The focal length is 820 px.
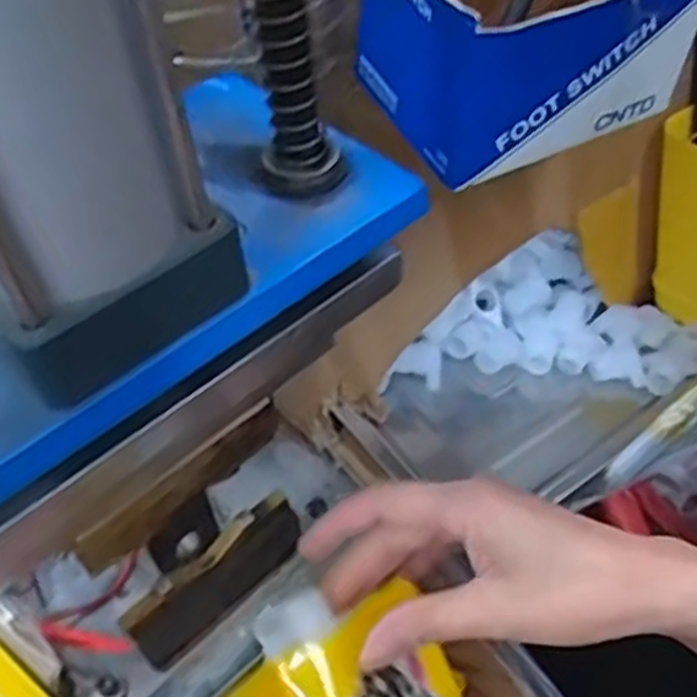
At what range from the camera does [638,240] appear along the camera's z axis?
53.1 centimetres

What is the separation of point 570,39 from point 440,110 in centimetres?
5.3

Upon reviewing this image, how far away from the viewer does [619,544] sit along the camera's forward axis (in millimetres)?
318

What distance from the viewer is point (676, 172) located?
1.579ft

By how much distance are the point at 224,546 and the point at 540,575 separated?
0.558 ft

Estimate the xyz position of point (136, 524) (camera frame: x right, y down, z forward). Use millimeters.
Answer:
(-86, 72, 337)

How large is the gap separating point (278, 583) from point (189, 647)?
0.179 feet

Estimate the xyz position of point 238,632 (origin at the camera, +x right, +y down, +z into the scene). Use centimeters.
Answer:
(-5.8, 15.0, 43.1)

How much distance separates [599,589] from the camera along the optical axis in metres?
0.309

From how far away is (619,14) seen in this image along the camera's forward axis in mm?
290

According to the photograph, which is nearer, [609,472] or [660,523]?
[609,472]

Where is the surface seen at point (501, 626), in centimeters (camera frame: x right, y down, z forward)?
(6.1, 11.2, 32.1)

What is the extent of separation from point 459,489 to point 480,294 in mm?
227

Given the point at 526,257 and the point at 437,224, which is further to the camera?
the point at 526,257

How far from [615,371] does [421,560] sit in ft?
0.666

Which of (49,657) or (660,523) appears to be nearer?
(49,657)

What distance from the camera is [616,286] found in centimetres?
56.1

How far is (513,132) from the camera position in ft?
1.039

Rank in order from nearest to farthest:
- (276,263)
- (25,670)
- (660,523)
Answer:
(276,263)
(25,670)
(660,523)

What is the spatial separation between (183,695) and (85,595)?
7.9 centimetres

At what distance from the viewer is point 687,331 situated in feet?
1.715

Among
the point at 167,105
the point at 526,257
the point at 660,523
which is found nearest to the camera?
the point at 167,105

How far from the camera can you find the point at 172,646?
416mm
